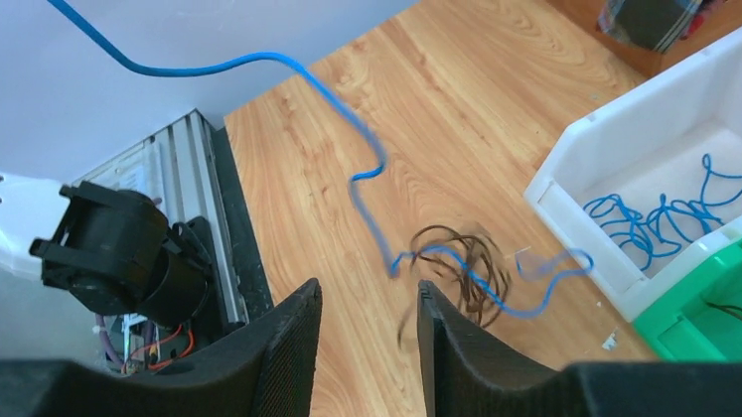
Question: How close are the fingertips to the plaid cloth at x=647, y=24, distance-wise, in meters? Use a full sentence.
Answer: From the fingertips, the distance to the plaid cloth comes to 0.334 m.

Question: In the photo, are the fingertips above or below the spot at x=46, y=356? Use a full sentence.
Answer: The fingertips appear above the spot at x=46, y=356 in the photo.

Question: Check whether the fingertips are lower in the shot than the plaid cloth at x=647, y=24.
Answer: Yes.

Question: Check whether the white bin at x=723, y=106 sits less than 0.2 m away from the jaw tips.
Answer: No.

